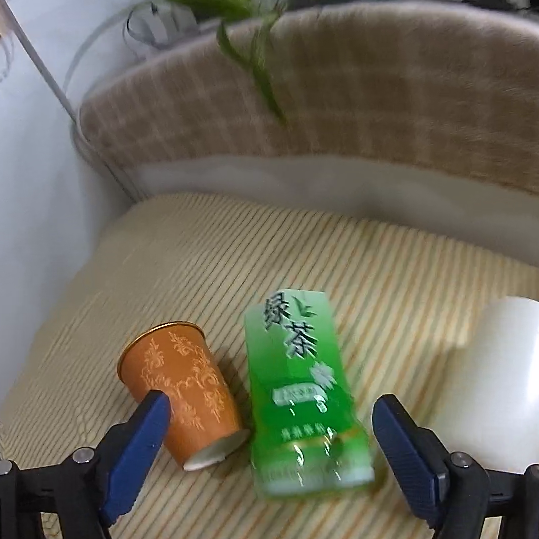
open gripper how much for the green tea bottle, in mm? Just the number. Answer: 54
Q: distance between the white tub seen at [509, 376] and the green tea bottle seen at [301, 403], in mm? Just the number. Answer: 105
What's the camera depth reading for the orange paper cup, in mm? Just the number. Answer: 177
